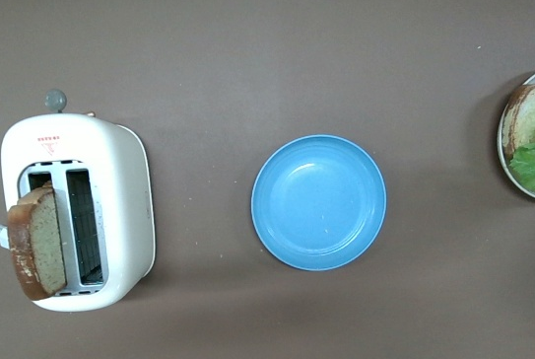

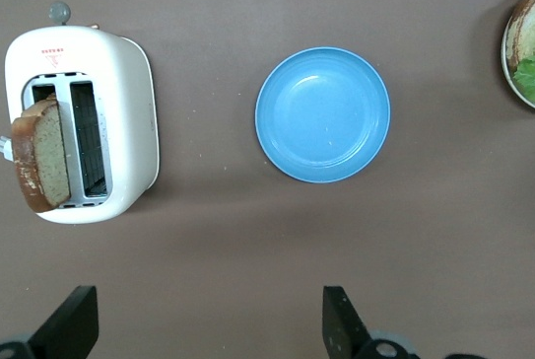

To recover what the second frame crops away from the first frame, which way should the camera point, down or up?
Up.
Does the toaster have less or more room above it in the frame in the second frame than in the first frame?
Less.
